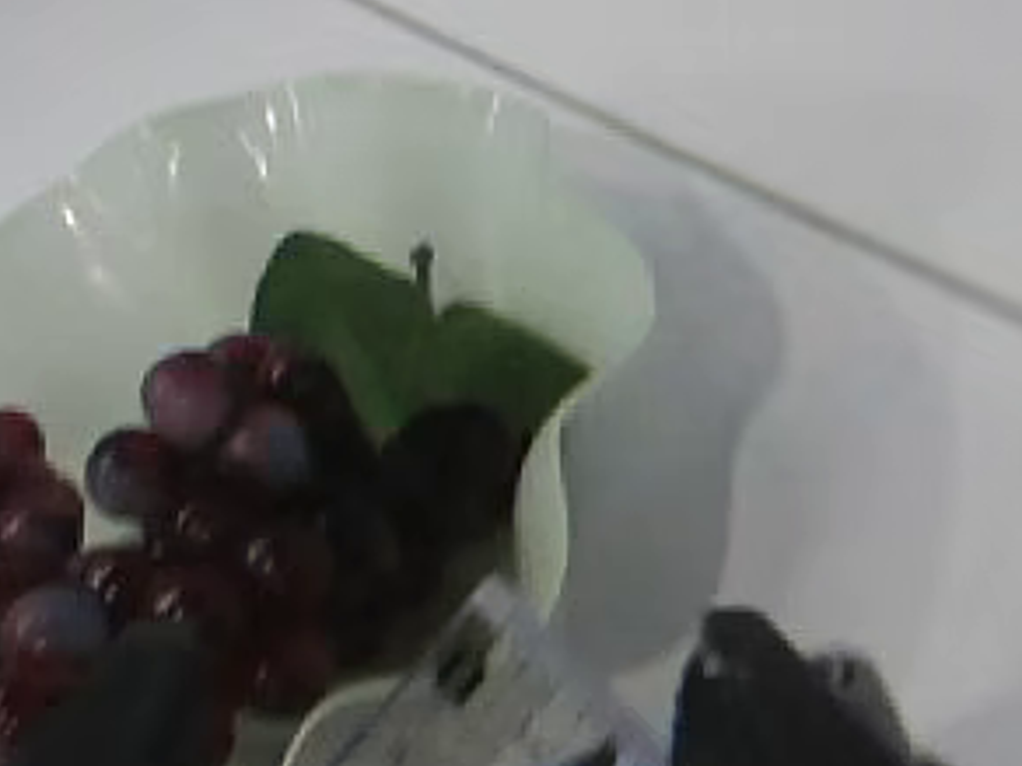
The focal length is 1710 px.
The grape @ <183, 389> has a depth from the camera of 32 centimetres.
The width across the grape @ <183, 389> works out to 2 centimetres.
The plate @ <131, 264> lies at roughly 46 centimetres from the camera.
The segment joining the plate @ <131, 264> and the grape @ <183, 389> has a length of 15 centimetres.
